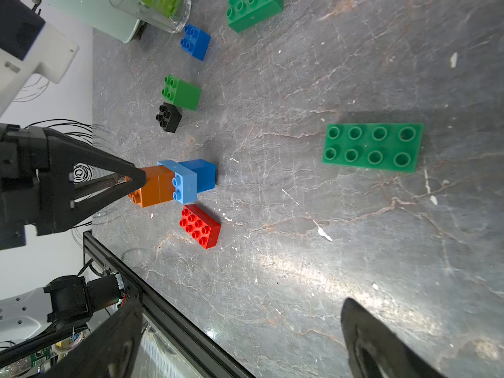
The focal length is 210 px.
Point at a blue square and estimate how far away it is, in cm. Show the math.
Location: (196, 41)
Edge pixels: (184, 36), (207, 48)
Apparent size = √((207 − 184)² + (48 − 36)²) = 26 px
Real size ≈ 3.6 cm
Depth = focal length × real size / apparent size = 210 × 3.6 / 26 = 29.1 cm
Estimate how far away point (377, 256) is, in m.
0.18
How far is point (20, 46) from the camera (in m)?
0.14
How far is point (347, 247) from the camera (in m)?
0.19
